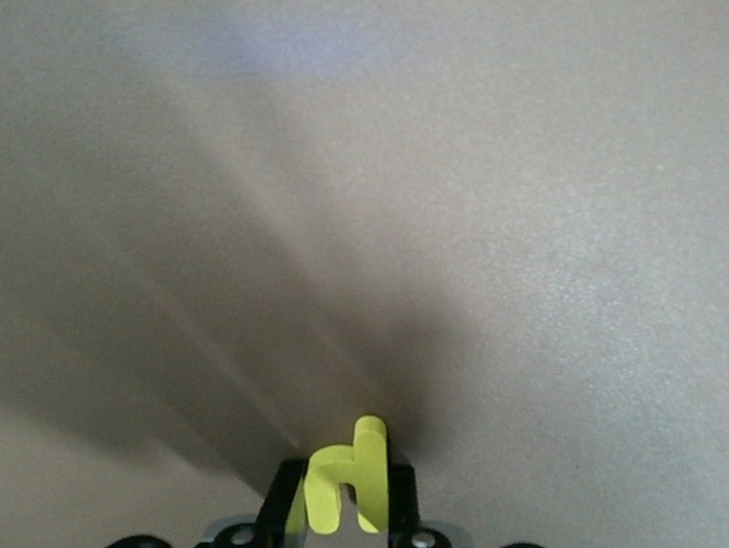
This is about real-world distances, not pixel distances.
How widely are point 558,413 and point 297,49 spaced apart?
0.363ft

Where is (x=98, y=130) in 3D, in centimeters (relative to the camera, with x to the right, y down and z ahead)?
(-5.9, -3.2, 12.6)

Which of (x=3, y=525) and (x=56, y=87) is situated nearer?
(x=56, y=87)

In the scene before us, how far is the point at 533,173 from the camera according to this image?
128 mm

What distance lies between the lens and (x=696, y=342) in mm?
140

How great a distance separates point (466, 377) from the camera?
14.4 centimetres

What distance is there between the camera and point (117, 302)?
0.14m

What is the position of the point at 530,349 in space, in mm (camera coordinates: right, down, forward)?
(43, 19, 141)

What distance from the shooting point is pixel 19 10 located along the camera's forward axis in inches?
4.69

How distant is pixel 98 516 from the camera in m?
0.16

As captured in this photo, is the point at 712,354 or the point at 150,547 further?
the point at 712,354

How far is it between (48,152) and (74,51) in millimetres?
23

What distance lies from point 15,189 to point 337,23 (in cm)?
8.2

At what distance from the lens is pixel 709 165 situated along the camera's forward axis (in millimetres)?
126

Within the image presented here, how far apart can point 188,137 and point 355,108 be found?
1.48 inches

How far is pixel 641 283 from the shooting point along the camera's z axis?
13.5cm

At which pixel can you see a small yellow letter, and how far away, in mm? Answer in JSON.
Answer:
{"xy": [372, 479], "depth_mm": 142}

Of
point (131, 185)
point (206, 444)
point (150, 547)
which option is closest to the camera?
point (150, 547)
